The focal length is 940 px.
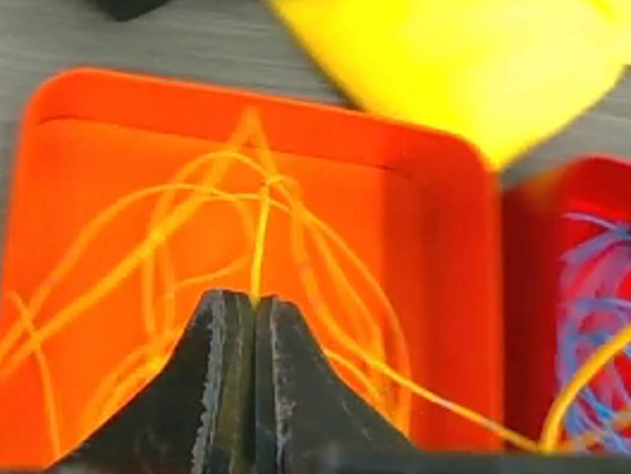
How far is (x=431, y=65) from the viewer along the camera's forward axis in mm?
420

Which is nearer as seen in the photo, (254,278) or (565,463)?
(565,463)

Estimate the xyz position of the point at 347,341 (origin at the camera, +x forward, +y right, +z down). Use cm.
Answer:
(39.4, 1.3, 4.3)

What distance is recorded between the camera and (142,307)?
0.366m

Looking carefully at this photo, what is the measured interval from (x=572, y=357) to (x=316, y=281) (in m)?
0.127

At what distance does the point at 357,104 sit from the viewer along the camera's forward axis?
16.56 inches

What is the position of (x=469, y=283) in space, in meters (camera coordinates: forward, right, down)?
(0.382, 0.062, 0.018)

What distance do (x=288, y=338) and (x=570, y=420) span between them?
1.088 feet

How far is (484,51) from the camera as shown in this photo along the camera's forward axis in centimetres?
42.9

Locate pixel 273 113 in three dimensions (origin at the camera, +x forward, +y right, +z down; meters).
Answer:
(0.359, -0.016, -0.047)

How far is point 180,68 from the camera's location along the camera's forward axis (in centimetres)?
39.7

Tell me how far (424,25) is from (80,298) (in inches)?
7.62

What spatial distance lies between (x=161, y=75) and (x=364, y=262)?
0.118 meters

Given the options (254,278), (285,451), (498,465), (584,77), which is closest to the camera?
(498,465)

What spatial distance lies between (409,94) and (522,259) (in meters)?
0.087

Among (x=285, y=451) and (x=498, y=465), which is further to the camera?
(x=285, y=451)

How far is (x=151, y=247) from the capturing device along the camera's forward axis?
0.371 metres

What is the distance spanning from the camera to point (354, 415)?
0.310 ft

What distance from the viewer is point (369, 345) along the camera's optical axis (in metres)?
0.397

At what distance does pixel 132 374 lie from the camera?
1.179 ft

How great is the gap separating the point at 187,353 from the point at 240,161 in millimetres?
283

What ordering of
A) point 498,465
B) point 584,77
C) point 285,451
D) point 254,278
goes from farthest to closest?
point 584,77, point 254,278, point 285,451, point 498,465

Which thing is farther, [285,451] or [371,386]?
[371,386]
